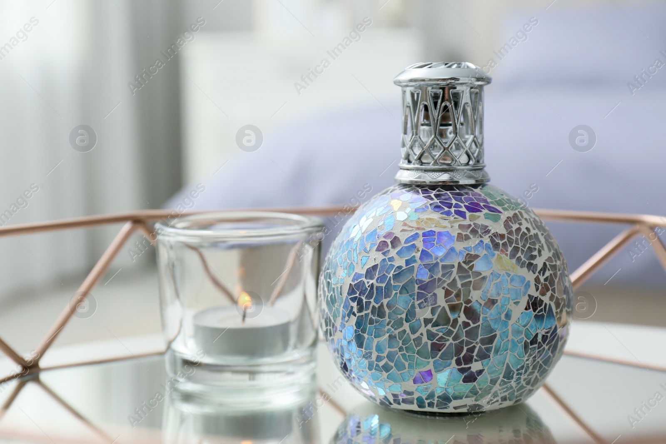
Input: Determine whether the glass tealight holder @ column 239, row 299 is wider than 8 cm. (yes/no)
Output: No
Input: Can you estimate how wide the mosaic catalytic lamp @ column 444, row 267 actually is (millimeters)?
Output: 87 mm
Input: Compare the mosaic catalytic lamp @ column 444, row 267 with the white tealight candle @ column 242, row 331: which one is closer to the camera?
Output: The mosaic catalytic lamp
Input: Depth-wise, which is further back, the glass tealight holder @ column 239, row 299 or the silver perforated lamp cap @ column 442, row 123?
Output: The glass tealight holder
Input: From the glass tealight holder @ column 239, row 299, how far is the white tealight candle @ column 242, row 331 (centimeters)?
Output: 1.8 cm
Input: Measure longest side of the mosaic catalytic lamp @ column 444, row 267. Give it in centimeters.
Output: 12.6 cm
